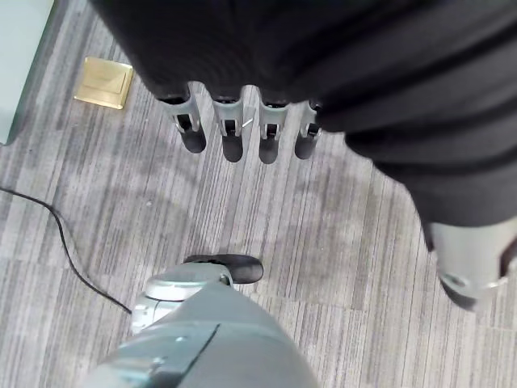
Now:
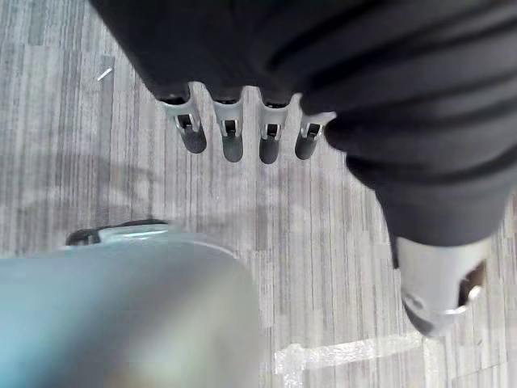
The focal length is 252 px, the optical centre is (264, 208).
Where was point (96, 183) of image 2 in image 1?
[225, 220]
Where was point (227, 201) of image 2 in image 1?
[332, 253]
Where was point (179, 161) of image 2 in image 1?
[295, 209]
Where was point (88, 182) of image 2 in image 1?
[219, 218]
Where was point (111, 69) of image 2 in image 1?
[253, 123]
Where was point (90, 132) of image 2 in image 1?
[227, 176]
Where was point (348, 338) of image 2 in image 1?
out of view
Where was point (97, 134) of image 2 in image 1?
[233, 178]
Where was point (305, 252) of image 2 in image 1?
[402, 318]
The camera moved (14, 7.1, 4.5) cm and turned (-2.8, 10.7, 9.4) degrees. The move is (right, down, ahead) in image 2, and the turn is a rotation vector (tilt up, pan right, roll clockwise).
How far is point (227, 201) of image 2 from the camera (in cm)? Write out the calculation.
Same point in image 1: (332, 253)
Lens distortion: small
With the camera's turn undone = (332, 253) rotated by (2.8, -10.7, -9.4) degrees = (288, 232)
Disparity in x = 288 - 227 = 61 px
Pixels from centre = 288 - 264 = 24 px
Depth = (focal length · move right - pixels from centre · move ahead) / disparity = (252 · 14 - 24 · 4.5) / 61 = (3528 - 108) / 61 = 3420 / 61 = 56.1 cm
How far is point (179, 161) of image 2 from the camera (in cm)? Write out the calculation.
Same point in image 1: (295, 209)
Lens distortion: small
With the camera's turn undone = (295, 209) rotated by (2.8, -10.7, -9.4) degrees = (247, 196)
Disparity in x = 247 - 179 = 68 px
Pixels from centre = 247 - 264 = -17 px
Depth = (focal length · move right - pixels from centre · move ahead) / disparity = (252 · 14 - (-17) · 4.5) / 68 = (3528 - (-76.5)) / 68 = 3604.5 / 68 = 53.0 cm
